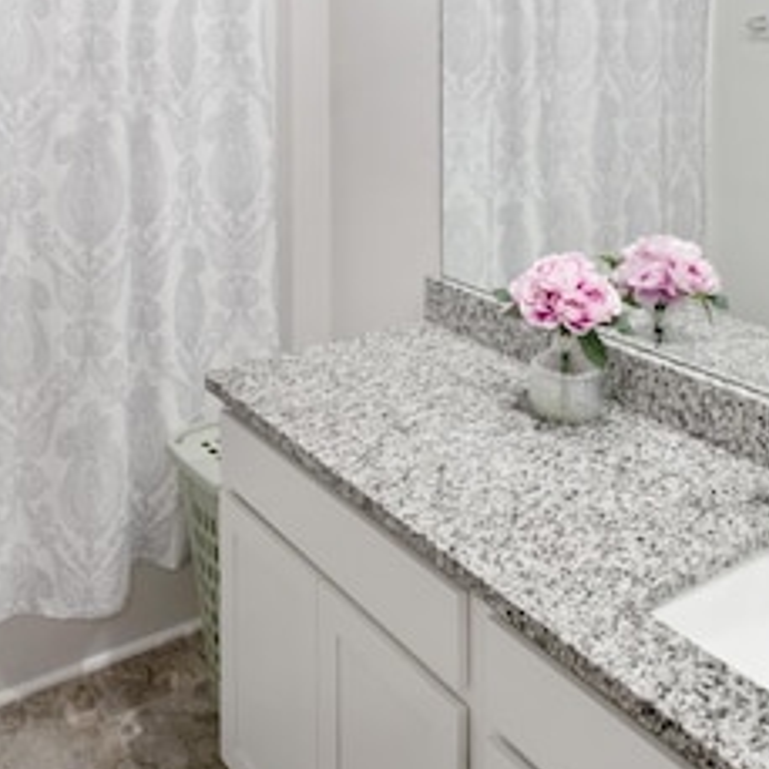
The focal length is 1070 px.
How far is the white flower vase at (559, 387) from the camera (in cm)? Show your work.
Endpoints: (564, 338), (564, 425)
Physical span ≈ 14.3 cm
Span in the image = 425 - 338 = 87 px
Distance = focal length × physical span / span in the image = 1070 × 14.3 / 87 = 175.9 cm
